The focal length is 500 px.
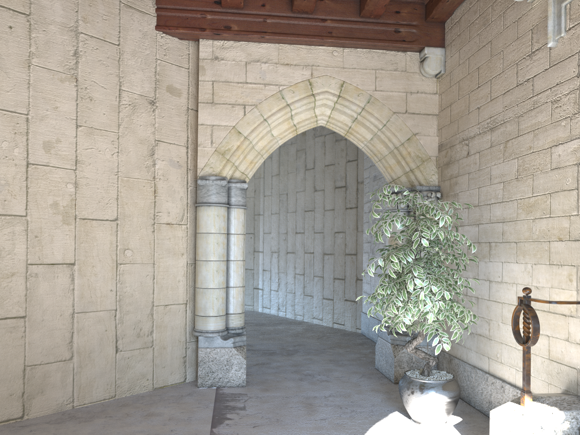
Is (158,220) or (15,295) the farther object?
(158,220)

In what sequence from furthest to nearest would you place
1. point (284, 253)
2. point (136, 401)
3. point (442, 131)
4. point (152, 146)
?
point (284, 253), point (442, 131), point (152, 146), point (136, 401)

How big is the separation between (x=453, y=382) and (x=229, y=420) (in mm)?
1524

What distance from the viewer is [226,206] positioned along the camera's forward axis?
4280 millimetres

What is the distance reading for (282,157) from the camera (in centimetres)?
869

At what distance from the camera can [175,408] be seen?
3.63 m

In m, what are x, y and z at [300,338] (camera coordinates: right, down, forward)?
(0.14, 1.27, 6.52)

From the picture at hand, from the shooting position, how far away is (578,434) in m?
2.47

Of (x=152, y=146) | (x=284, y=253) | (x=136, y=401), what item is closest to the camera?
(x=136, y=401)

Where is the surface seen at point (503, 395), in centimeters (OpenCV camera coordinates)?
(142, 103, 334)

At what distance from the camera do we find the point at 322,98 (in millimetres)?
4393

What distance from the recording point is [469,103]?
12.8 ft

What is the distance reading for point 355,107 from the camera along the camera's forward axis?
4413 mm

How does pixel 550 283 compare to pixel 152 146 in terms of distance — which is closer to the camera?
pixel 550 283

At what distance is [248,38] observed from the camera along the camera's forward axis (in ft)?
13.9

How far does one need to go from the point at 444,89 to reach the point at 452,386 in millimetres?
2547

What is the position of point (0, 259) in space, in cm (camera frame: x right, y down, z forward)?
(-187, 12, 323)

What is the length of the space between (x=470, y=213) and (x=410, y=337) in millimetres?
1228

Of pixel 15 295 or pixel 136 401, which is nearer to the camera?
pixel 15 295

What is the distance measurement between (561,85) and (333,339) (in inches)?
171

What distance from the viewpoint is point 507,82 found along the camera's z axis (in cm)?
337

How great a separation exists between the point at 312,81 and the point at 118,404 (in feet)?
10.0

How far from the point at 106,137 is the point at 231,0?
150cm
